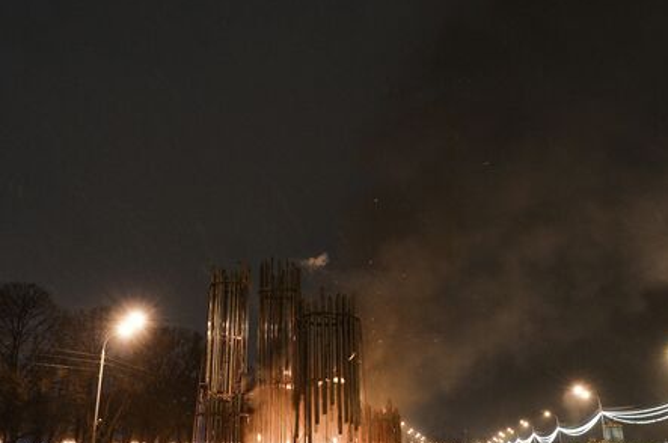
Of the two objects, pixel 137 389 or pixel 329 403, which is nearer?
pixel 329 403

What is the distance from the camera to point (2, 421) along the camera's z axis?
35979mm

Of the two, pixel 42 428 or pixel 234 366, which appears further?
pixel 42 428

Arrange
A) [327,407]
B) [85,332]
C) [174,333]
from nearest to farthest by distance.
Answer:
[327,407]
[85,332]
[174,333]

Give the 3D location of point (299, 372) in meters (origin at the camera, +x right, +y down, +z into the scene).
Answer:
(-0.91, 3.93, 15.06)

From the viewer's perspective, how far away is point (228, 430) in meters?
14.8

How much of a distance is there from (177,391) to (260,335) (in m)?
33.2

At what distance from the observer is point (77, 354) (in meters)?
35.5

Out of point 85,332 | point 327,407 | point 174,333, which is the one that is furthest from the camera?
point 174,333

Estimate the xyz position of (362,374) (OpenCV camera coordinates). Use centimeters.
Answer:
(73, 411, 1567)

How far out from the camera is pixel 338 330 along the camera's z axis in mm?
15651

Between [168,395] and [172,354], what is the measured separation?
3080mm

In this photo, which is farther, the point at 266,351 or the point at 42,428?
the point at 42,428

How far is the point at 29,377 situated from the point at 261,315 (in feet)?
79.5

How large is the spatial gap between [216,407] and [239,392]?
68 cm

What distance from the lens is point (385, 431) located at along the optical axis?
52.9ft

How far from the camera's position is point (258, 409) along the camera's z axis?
51.4 feet

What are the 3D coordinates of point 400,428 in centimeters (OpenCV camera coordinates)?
(181, 583, 1646)

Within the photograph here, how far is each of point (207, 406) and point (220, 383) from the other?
26.9 inches

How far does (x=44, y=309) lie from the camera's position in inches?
1370

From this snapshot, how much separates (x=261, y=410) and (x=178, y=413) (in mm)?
32254

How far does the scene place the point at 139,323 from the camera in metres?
22.3

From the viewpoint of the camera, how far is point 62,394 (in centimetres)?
3564
